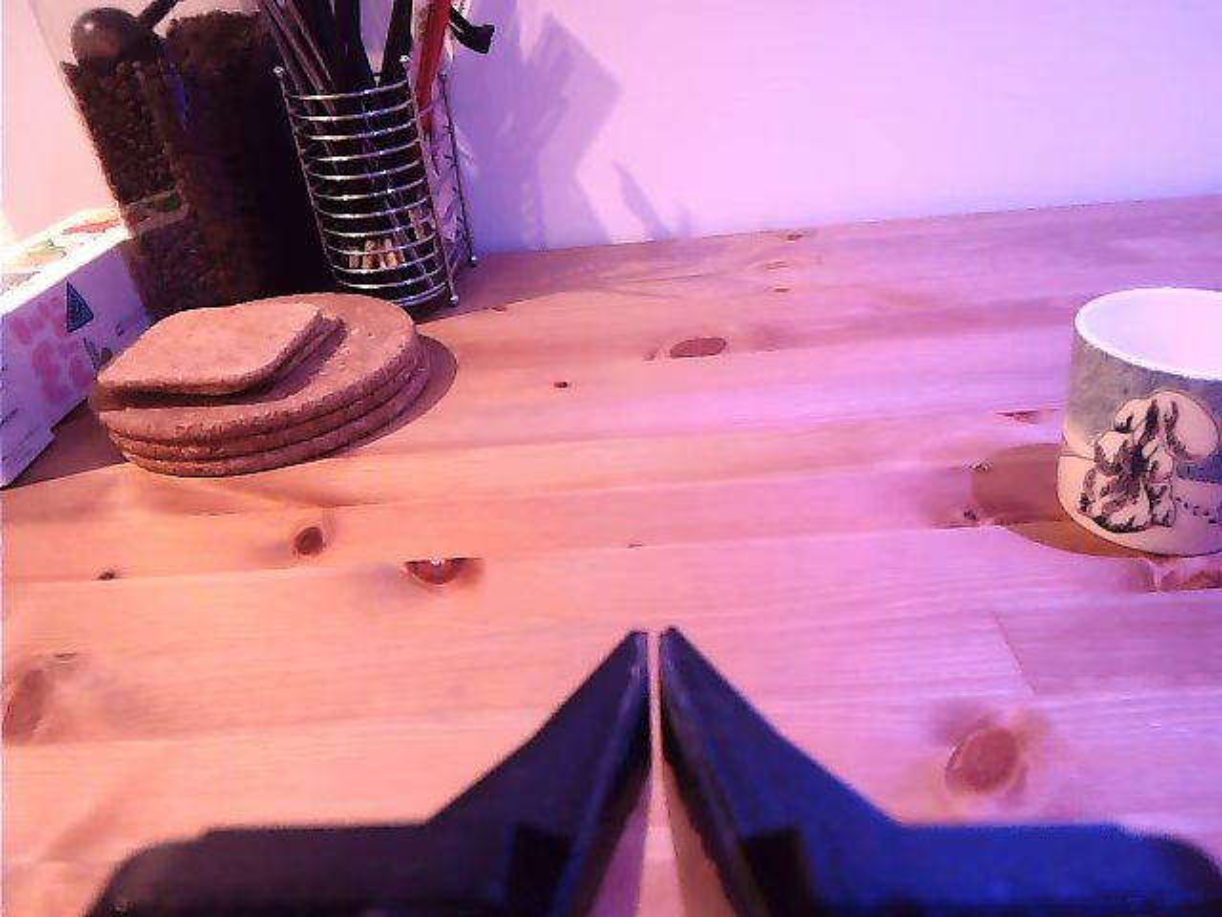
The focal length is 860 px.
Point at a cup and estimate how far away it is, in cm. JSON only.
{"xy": [1138, 469], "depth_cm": 32.9}
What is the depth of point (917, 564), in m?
0.33
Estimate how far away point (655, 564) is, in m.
0.35
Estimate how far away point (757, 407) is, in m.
0.44
